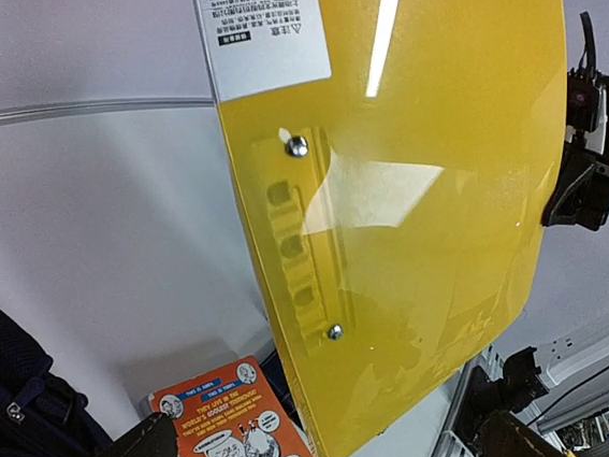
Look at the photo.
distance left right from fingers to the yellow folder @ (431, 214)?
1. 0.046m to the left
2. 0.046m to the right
2. 0.046m to the right
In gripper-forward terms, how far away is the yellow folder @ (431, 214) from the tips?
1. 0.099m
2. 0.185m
1. 0.099m
